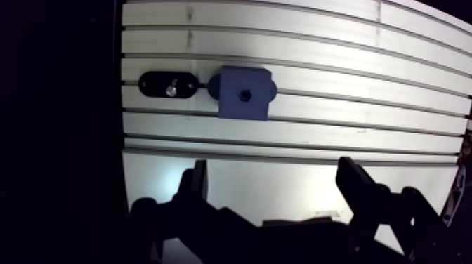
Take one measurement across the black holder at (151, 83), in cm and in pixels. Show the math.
Physical size ≈ 11.7 cm
Edge pixels: (137, 83), (204, 86)
Size in pixels = √((204 − 137)² + (86 − 83)²) = 67 px
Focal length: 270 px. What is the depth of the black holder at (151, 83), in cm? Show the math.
Distance = focal length × physical size / size in pixels = 270 × 11.7 / 67 = 47.1 cm
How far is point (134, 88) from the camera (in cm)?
46.0
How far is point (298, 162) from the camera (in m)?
0.498
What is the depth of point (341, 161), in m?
0.163
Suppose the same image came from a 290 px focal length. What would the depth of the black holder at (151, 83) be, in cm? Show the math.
Distance = focal length × physical size / size in pixels = 290 × 11.7 / 67 = 50.6 cm
